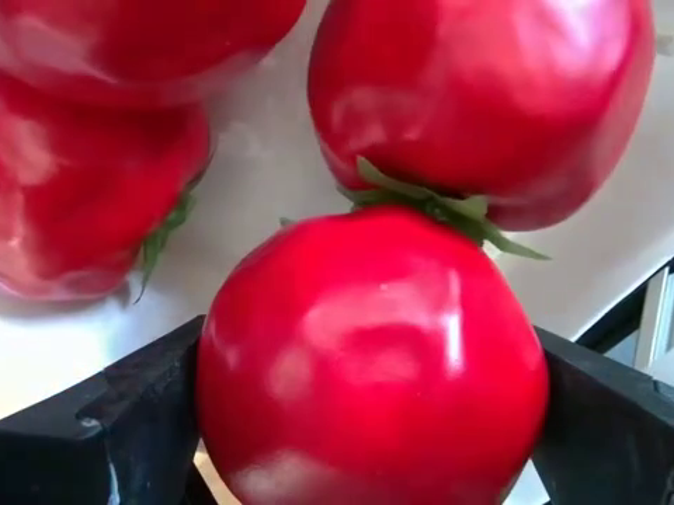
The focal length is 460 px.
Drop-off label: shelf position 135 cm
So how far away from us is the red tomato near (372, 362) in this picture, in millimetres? 68mm.
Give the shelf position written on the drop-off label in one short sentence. The shelf position on the label is 135 cm.
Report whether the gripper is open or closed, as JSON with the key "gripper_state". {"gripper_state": "open"}
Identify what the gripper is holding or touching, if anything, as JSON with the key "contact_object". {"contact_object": "red tomato"}
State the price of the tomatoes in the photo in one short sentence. I can't tell the price of the tomatoes from the photo.
